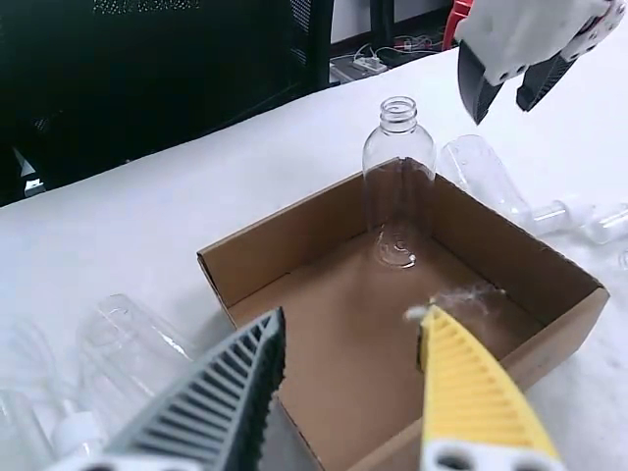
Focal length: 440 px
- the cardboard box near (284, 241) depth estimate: 298 millimeters
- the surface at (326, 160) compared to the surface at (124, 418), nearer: The surface at (124, 418)
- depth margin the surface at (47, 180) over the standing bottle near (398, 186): 363 millimeters
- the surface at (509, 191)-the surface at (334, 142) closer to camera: The surface at (509, 191)
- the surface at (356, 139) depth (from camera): 434 millimeters
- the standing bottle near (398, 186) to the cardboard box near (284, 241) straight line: 85 millimeters
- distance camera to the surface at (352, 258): 319 millimeters
